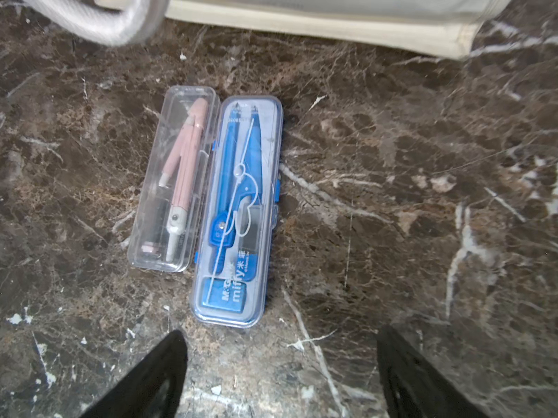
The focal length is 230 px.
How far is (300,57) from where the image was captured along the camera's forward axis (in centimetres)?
20.2

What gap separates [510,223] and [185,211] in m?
0.224

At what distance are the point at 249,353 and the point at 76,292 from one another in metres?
0.149

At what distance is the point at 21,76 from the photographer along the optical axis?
0.805ft

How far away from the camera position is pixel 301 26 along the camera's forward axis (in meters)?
0.196

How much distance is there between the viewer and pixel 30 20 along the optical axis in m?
0.261

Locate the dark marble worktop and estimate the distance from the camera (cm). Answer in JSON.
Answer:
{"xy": [417, 216], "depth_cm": 16.2}

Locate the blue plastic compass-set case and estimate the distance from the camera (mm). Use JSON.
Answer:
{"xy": [236, 213], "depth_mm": 163}

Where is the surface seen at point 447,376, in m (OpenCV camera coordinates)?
(0.102, 0.095, 0.142)

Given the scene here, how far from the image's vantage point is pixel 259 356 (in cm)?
15.8

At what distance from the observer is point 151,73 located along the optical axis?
0.221m

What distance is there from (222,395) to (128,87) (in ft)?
0.841

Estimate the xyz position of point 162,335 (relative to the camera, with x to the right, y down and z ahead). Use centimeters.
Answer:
(-8.5, 8.6, 17.1)

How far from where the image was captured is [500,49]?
0.178m

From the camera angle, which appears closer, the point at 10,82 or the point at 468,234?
the point at 468,234

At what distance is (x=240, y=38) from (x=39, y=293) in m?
0.267

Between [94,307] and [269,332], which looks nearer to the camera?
[269,332]

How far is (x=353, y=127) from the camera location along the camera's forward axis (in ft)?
0.597

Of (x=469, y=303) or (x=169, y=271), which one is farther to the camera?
(x=169, y=271)
